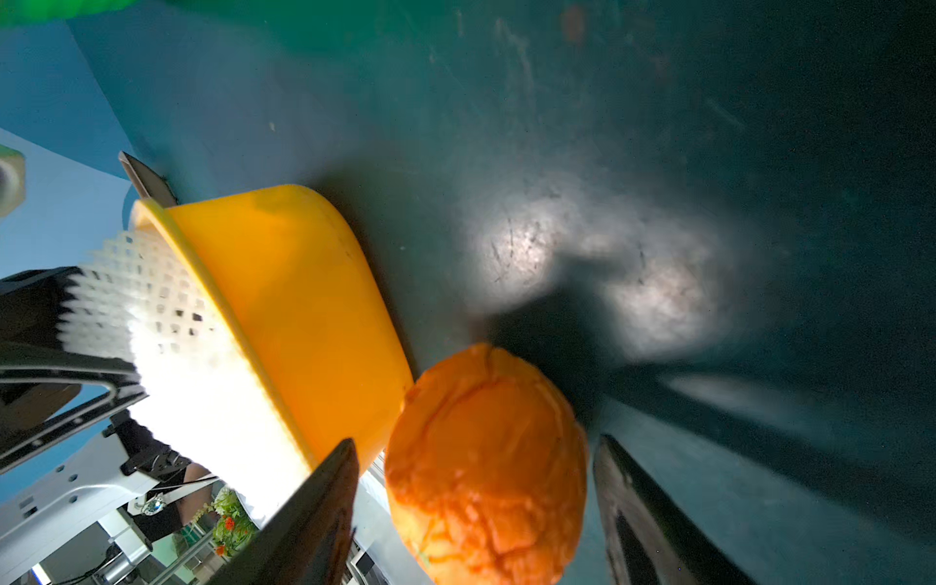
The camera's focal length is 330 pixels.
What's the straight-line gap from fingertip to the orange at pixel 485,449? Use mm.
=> 11 mm
